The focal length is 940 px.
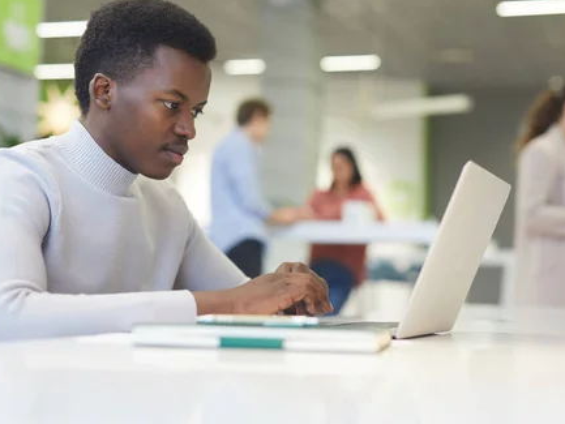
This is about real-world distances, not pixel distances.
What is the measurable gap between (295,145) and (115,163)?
20.5ft

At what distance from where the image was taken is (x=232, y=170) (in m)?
4.75

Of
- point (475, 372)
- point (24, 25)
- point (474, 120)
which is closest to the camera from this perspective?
point (475, 372)

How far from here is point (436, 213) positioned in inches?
477

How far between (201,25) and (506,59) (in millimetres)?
9501

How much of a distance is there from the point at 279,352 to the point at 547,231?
2.20 meters

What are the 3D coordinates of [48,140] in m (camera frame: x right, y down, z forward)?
(-0.32, -0.10, 1.31)

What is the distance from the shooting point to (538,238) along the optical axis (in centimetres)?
291

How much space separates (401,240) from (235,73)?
21.5 ft

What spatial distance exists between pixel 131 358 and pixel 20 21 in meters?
4.46

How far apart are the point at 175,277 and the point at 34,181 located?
353mm

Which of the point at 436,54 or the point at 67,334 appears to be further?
the point at 436,54

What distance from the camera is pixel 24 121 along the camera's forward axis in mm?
4936

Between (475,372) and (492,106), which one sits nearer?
(475,372)

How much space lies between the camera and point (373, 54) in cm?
1032

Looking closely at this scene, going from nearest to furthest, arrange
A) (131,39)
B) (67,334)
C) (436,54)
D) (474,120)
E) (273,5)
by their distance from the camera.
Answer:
1. (67,334)
2. (131,39)
3. (273,5)
4. (436,54)
5. (474,120)

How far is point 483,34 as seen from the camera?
927cm

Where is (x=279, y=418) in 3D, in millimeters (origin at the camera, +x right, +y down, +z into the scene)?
(-1, 101, 460)

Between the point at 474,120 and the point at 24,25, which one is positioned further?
the point at 474,120

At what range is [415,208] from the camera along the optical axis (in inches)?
470

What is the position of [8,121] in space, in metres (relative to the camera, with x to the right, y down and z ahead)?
(-1.39, -0.46, 4.82)

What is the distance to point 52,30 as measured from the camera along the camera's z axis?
27.8ft

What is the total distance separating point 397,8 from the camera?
8.42 m
